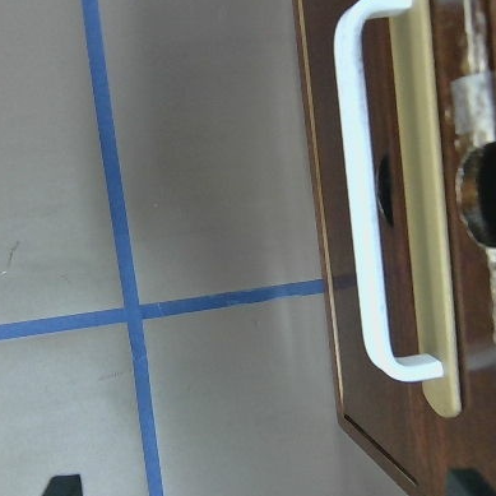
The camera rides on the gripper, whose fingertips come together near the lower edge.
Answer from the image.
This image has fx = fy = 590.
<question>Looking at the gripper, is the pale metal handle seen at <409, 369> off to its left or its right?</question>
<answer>right</answer>
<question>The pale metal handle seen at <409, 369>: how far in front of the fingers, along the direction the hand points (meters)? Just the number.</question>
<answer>0.103</answer>
